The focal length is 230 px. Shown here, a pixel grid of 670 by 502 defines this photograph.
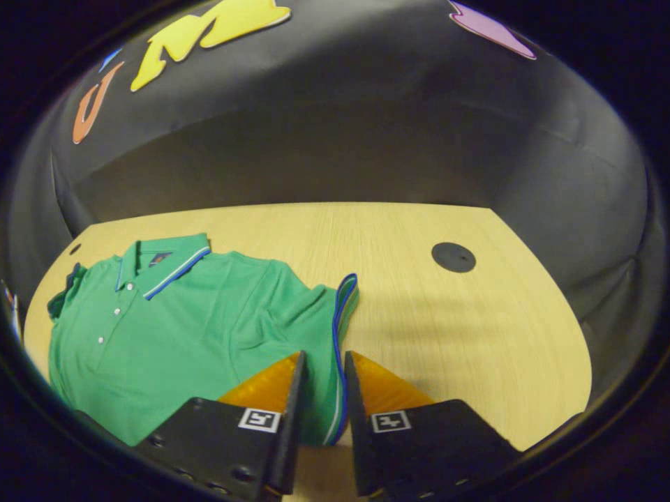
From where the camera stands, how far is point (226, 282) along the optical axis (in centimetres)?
19.6

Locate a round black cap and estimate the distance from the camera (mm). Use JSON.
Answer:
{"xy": [453, 257], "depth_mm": 222}

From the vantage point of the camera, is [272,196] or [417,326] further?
[272,196]

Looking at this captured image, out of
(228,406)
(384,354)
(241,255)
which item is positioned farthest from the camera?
(241,255)

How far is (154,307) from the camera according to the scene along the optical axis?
0.16m

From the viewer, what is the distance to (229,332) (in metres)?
0.15

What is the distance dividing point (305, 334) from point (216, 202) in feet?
1.05

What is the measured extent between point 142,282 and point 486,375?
35.4 centimetres

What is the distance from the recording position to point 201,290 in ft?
0.61

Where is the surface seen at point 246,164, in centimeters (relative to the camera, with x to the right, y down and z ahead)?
(-13.1, -14.8, 29.1)

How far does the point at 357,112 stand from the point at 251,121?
0.14m

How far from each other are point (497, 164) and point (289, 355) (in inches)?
15.34

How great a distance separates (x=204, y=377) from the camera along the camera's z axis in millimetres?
115

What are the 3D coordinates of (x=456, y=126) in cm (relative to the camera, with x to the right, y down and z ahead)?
(16.4, -19.1, 21.9)

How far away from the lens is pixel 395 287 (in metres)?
0.19

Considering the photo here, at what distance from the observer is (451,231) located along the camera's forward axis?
26.6cm

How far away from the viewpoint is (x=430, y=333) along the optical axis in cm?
14.8

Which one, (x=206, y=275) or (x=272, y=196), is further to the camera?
(x=272, y=196)

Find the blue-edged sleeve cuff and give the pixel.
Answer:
(338,348)

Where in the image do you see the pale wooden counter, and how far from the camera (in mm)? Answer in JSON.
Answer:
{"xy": [460, 328], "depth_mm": 149}
